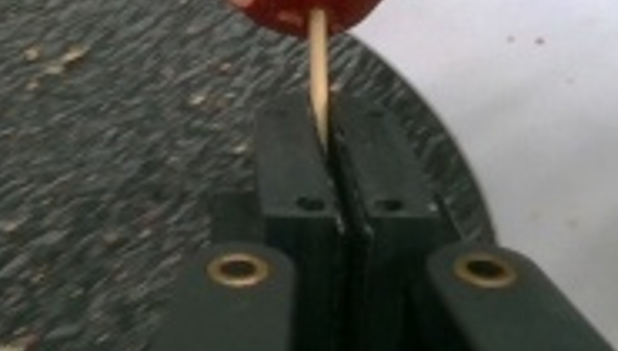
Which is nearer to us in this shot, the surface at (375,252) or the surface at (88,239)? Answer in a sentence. The surface at (375,252) and the surface at (88,239) differ in depth, and the closer of them is the surface at (375,252).
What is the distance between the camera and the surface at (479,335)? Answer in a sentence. The camera sees the surface at (479,335) at a depth of 6.5 cm.
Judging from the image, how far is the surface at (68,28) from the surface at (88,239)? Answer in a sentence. The Euclidean distance from the surface at (68,28) to the surface at (88,239) measures 8.2 cm.
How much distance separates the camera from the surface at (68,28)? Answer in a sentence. By my estimate, the surface at (68,28) is 23.2 cm from the camera.
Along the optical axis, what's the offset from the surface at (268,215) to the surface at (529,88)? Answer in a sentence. The front-to-back separation from the surface at (268,215) back to the surface at (529,88) is 22.1 cm.
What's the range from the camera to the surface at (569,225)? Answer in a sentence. Seen from the camera, the surface at (569,225) lies at a depth of 25.1 cm.
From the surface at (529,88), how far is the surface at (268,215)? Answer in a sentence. The distance separating the surface at (529,88) and the surface at (268,215) is roughly 24.3 cm.
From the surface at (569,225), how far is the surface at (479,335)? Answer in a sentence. As the crow flies, the surface at (569,225) to the surface at (479,335) is 19.9 cm.
